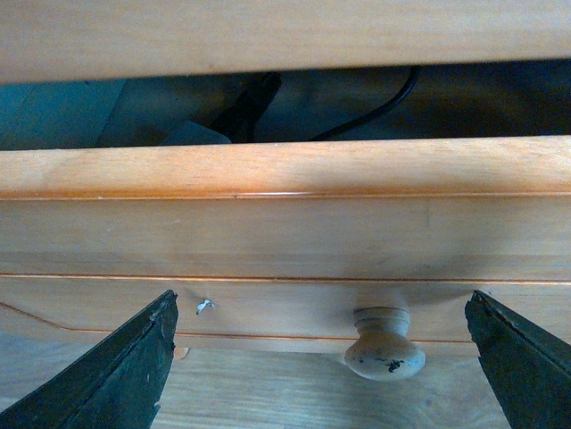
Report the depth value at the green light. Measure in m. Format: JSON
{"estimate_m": null}
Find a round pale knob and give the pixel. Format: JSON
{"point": [385, 346]}
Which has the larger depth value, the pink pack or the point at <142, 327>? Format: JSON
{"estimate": null}
